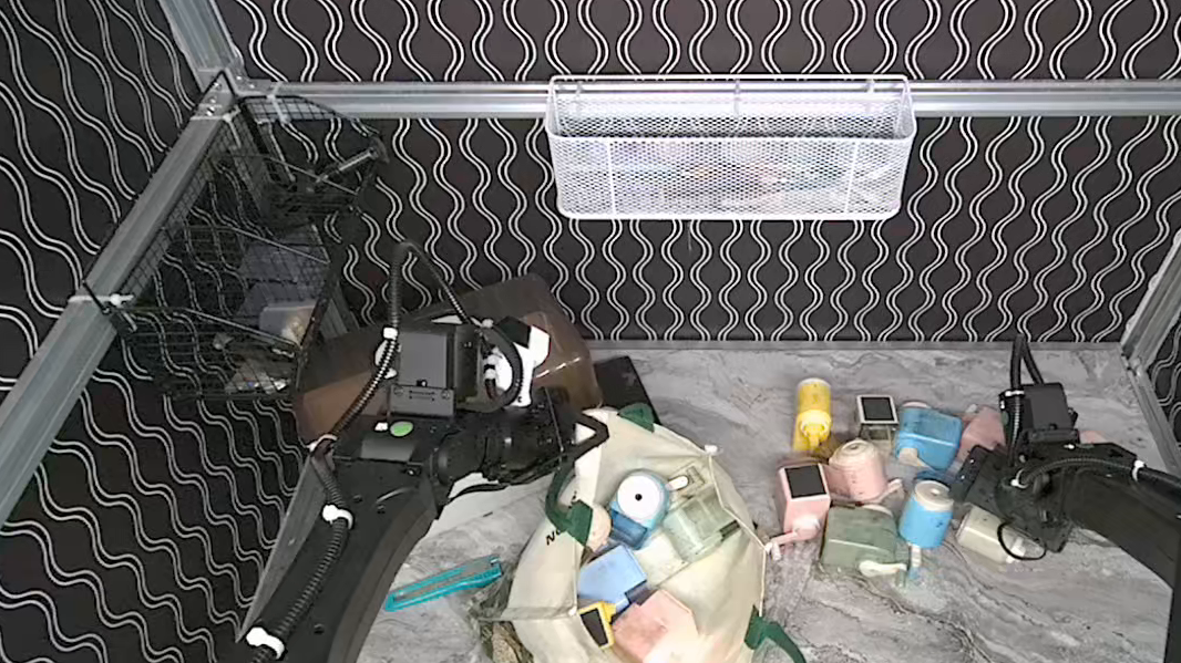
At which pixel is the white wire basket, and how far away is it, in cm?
(850, 157), 88.3 cm
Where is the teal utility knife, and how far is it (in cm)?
(490, 569), 98.1 cm
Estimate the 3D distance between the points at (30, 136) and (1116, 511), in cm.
91.6
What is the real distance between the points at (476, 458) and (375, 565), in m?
0.122
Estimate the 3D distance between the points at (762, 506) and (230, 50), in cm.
80.2
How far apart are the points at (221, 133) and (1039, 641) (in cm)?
106.4
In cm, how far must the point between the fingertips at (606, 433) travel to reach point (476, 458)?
16.3
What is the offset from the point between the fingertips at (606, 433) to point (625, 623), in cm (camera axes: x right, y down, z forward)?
1.1, 20.8, 8.4
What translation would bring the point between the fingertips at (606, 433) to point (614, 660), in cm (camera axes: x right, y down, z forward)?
-0.1, 24.6, 8.0
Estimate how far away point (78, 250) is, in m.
0.727
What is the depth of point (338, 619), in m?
0.479
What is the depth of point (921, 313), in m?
1.226
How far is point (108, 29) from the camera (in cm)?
76.6
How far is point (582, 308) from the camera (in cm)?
122.5
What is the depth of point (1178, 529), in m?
0.572
